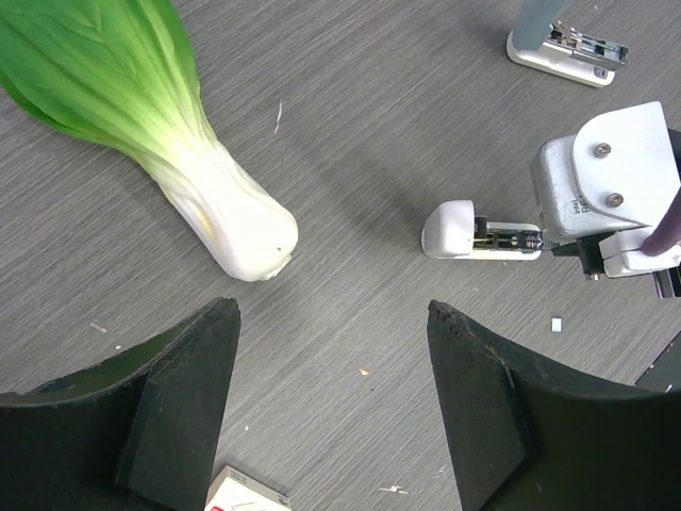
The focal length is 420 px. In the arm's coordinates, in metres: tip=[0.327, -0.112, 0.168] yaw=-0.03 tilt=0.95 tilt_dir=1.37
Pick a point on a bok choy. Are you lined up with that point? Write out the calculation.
Bok choy: pixel (102, 69)
Spot straight below the gripper: (284, 293)
Error right in the image ≈ -0.103 m
Error up in the image ≈ 0.118 m
Image right, in the arm's axes = (cos(yaw), sin(yaw)) = (cos(-0.03), sin(-0.03)) = (1.000, -0.030)
Image up, in the arm's axes = (-sin(yaw), cos(yaw)) = (0.030, 1.000)
Move = error right × image right + error up × image up = -0.103 × (1.000, -0.030) + 0.118 × (0.030, 1.000) = (-0.099, 0.121) m
New position = tip + move = (0.327, -0.112) + (-0.099, 0.121) = (0.228, 0.009) m
Distance to move = √((-0.099)² + 0.121²) = 0.156 m
Lined up (within 0.02 m)? 0.156 ≥ 0.02, so no
